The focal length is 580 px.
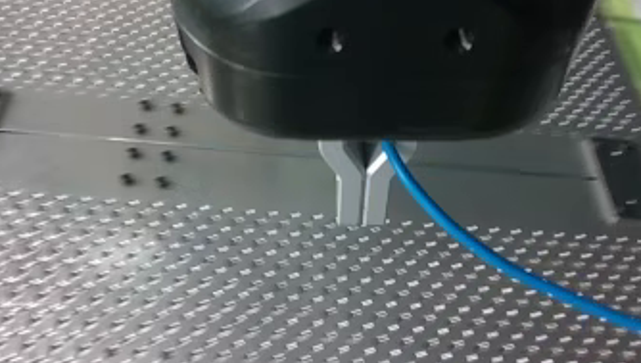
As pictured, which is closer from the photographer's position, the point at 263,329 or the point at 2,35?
the point at 263,329

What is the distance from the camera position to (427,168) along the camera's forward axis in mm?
563

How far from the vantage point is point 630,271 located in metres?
0.518

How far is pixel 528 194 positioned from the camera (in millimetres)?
556

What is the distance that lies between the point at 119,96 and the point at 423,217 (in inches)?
12.46

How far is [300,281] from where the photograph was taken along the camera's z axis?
0.477 metres

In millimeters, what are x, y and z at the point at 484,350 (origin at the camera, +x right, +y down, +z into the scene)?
(129, 133, 459)

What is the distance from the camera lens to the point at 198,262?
1.567 ft

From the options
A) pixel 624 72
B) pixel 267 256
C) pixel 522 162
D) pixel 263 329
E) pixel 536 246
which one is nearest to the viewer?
pixel 263 329

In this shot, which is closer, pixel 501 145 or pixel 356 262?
pixel 356 262

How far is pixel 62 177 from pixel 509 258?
39.8 centimetres

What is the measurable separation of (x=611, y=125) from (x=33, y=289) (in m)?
0.575

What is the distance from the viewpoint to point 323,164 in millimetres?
553

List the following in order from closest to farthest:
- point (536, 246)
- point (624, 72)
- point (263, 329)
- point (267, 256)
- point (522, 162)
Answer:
point (263, 329) → point (267, 256) → point (536, 246) → point (522, 162) → point (624, 72)

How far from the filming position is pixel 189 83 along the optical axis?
0.595 metres

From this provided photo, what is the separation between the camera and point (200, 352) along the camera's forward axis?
17.06 inches

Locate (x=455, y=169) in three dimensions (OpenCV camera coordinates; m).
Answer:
(0.131, -0.011, 0.565)

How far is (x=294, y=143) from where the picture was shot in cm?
56.4

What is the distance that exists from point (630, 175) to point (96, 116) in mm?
523

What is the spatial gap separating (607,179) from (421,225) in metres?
0.200

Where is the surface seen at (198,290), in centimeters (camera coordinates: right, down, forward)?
(-9.7, 8.7, 46.2)

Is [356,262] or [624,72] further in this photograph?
[624,72]

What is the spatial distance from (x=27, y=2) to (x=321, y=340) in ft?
1.618
